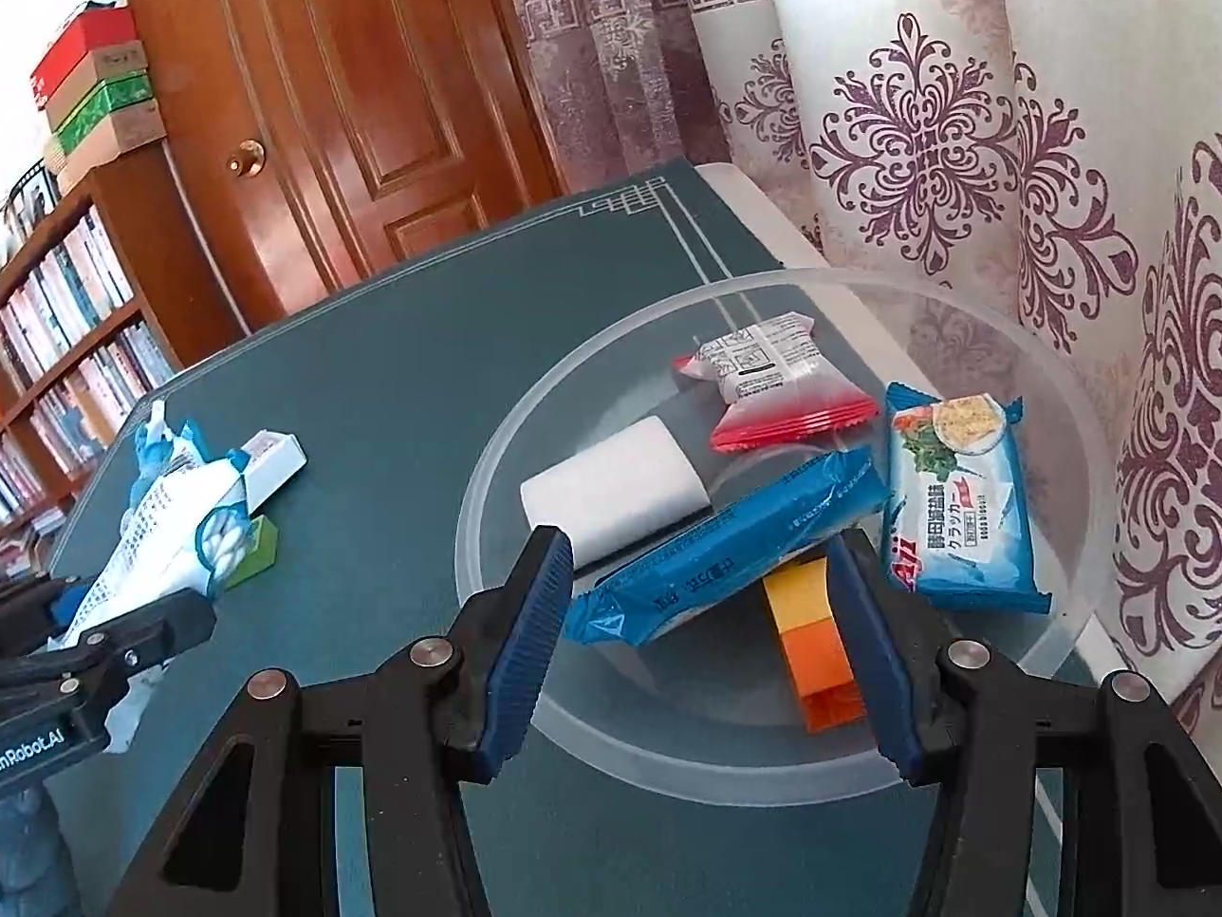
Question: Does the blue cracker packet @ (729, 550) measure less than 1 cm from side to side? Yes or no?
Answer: No.

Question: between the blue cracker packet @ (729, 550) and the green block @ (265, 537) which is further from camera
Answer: green block

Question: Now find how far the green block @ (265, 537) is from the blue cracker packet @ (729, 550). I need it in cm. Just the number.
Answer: 26.6

